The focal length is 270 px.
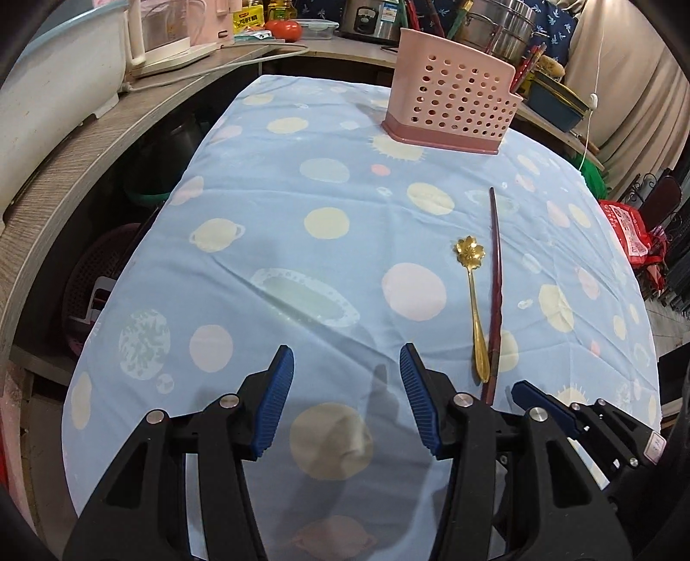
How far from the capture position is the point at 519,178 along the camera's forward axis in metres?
0.301

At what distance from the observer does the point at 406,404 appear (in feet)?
0.467

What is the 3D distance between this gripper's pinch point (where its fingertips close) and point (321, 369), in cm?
2.8

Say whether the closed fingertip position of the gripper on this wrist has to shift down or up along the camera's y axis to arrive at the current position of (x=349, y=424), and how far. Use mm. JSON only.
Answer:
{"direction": "down", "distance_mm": 46}

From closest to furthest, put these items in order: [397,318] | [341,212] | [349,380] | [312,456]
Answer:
[312,456] → [349,380] → [397,318] → [341,212]

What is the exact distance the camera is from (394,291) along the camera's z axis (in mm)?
181

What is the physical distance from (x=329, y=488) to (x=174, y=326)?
0.454 ft

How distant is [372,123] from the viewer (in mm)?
313

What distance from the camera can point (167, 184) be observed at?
0.443 metres

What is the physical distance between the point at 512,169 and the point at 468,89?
0.141m

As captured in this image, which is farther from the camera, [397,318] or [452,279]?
[452,279]

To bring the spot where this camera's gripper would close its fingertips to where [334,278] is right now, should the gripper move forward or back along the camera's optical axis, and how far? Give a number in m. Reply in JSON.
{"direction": "forward", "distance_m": 0.051}

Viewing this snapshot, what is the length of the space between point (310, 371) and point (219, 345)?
0.059 m

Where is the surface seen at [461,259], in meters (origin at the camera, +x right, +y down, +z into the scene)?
(0.095, -0.017, 0.203)

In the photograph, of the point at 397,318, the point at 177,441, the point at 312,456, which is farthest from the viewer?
the point at 397,318

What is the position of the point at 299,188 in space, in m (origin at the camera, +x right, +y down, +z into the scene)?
(-0.041, -0.081, 0.225)

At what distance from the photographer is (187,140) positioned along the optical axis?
42.5cm

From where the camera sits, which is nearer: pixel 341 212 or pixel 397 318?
pixel 397 318

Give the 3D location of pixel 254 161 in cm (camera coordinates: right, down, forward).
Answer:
(-9.3, -12.1, 24.1)

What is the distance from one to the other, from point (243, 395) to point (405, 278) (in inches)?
5.45

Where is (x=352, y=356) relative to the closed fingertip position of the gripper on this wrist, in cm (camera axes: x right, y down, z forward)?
(0.4, 1.1, 2.4)

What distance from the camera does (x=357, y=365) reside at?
15.2 centimetres

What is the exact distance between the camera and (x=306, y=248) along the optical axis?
0.627 feet

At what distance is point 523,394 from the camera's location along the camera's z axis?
0.134m

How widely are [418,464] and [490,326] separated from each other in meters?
0.112

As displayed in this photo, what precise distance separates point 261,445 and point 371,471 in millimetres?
87

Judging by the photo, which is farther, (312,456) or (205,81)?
(205,81)
